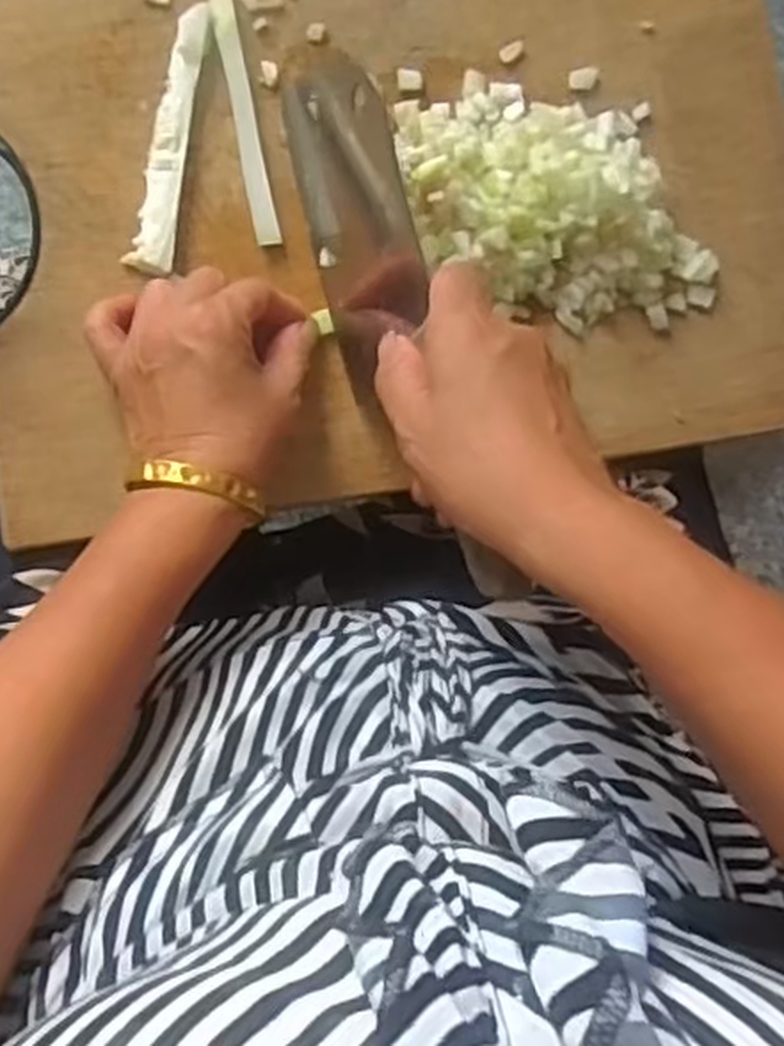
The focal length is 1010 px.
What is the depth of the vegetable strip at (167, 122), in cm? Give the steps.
Opposite edges: (188, 7), (145, 274)
True span: about 12.4 cm
Span in pixels = sqrt((188 - 145)^2 + (274 - 7)^2) = 270 px
Distance = focal length * true span / span in pixels = 1010 * 12.4 / 270 = 46.4 cm
